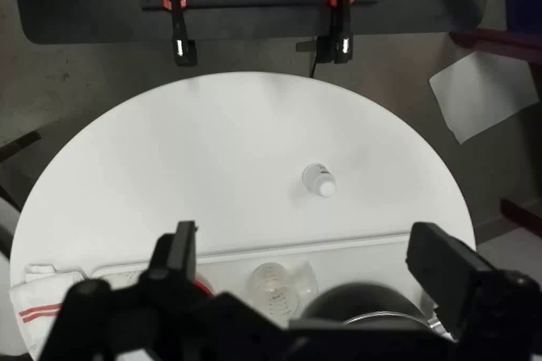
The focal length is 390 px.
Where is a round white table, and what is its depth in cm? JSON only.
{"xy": [205, 159], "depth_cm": 66.4}
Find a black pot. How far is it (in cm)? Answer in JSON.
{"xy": [359, 302], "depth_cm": 70.5}
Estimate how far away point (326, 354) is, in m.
0.080
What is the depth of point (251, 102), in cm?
63.1
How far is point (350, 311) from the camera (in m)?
0.689
